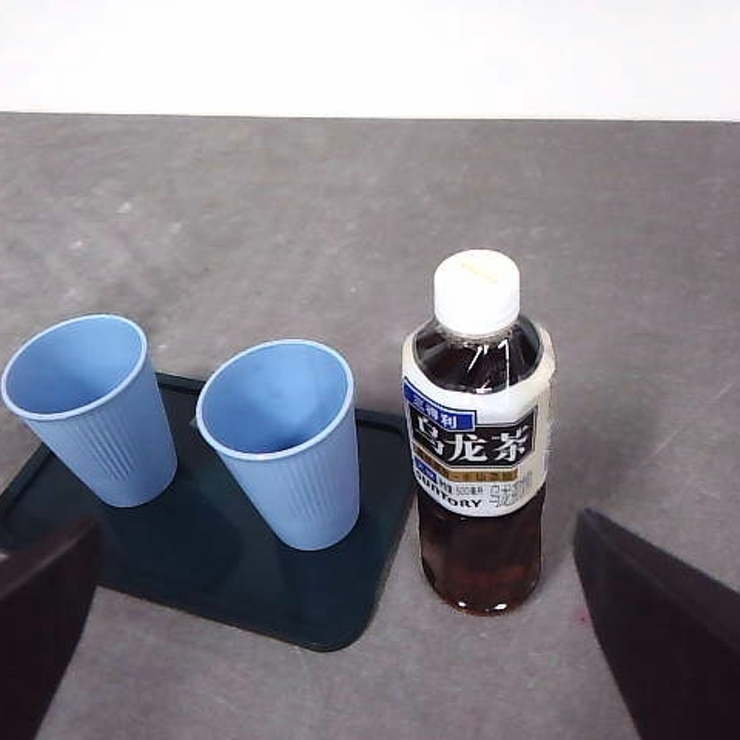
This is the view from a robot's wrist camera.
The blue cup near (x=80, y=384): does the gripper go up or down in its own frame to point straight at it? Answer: Down.
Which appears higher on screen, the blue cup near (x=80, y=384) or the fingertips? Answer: The blue cup near (x=80, y=384).
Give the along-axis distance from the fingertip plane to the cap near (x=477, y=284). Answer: Approximately 0.14 m.
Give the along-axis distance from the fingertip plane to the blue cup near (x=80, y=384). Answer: Approximately 0.30 m.
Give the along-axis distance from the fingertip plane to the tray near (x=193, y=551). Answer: Approximately 0.25 m.
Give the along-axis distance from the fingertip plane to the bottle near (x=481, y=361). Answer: Approximately 0.14 m.
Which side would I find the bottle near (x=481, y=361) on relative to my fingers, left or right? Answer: Right.
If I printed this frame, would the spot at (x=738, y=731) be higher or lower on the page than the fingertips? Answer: Lower.
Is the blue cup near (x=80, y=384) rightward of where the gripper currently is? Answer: No.
